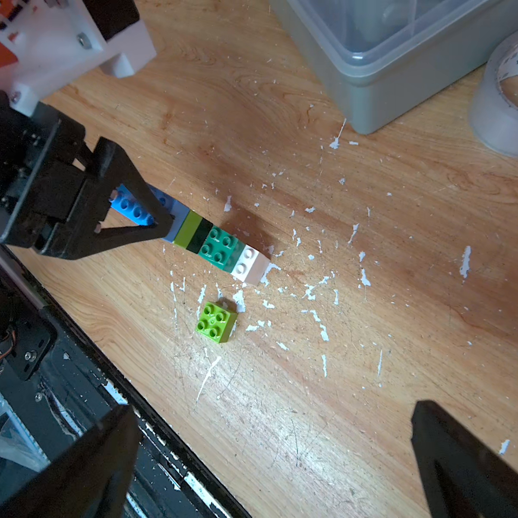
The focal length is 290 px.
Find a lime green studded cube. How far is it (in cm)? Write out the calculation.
Position in the image: (215, 324)
Opposite edges: (199, 317), (231, 330)
Apparent size = sqrt((231 - 199)^2 + (330 - 317)^2) = 35 px
Physical size: about 3.7 cm
Depth = focal length * physical size / apparent size = 290 * 3.7 / 35 = 30.7 cm
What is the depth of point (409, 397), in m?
0.256
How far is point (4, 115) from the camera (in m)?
0.150
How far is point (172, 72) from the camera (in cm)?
43.4
